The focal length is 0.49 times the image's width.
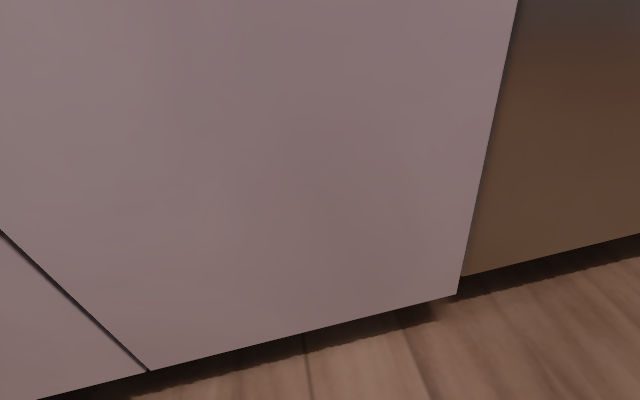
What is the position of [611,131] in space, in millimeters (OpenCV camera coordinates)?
(283, -67, 315)

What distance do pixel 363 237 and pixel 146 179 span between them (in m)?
0.19

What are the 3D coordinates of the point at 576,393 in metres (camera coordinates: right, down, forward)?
(0.314, 0.237, 0.398)

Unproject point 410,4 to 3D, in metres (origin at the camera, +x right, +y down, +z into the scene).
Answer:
(0.055, -0.119, 0.198)

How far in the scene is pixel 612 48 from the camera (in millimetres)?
261

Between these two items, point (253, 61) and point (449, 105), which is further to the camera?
point (449, 105)

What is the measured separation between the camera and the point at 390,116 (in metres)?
0.24

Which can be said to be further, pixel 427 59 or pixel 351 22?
pixel 427 59

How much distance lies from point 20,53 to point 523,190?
419 millimetres

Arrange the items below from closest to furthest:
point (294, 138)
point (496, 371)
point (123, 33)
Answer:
point (123, 33), point (294, 138), point (496, 371)

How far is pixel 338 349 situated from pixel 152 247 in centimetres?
32.2

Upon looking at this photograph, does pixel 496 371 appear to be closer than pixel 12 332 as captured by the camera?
No

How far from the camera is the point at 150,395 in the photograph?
467 millimetres

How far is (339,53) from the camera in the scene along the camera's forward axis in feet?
0.68

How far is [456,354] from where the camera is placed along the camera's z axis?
1.483 feet

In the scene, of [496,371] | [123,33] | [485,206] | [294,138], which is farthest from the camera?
[496,371]

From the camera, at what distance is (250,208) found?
10.60 inches

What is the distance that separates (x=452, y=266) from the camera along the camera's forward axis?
0.37 m

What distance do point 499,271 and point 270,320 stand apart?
39.8 cm

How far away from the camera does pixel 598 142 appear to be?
321mm

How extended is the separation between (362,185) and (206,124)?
5.20 inches

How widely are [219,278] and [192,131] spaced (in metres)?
0.15

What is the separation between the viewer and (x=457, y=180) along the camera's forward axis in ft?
0.96
